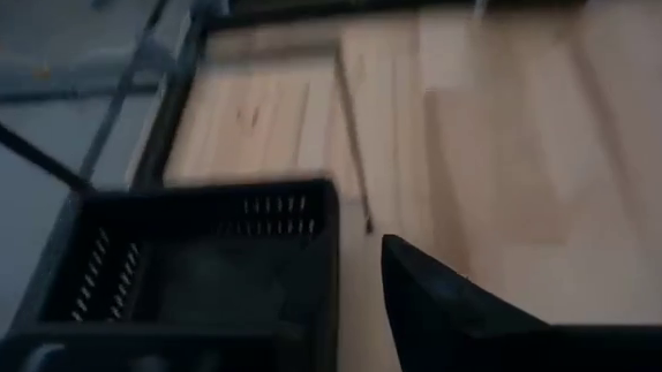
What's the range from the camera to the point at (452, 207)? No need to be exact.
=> 288 millimetres
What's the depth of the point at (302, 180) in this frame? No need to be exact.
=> 206 millimetres
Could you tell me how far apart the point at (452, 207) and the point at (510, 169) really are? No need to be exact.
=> 57 millimetres
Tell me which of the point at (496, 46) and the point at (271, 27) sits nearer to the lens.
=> the point at (496, 46)
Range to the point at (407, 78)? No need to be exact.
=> 355 millimetres
